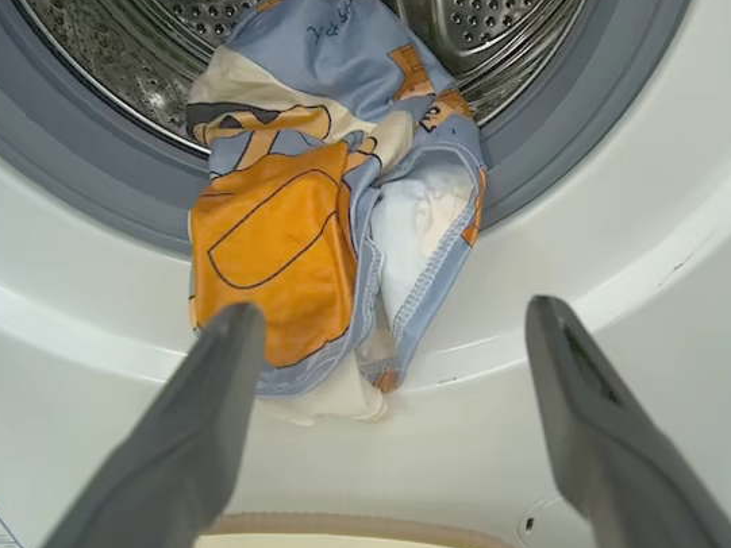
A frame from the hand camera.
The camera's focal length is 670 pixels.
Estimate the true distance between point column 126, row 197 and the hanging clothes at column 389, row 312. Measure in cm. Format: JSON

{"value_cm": 12.8}

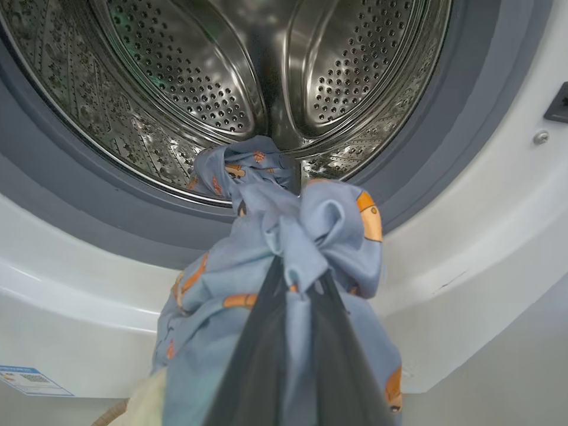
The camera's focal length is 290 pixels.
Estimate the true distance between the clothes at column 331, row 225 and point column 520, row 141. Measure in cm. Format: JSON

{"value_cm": 14.4}

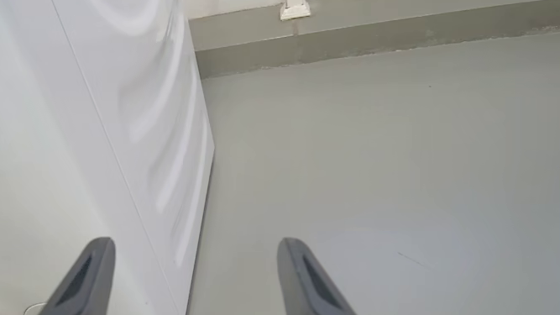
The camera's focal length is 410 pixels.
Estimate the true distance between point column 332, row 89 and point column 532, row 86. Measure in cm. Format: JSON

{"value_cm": 31.6}

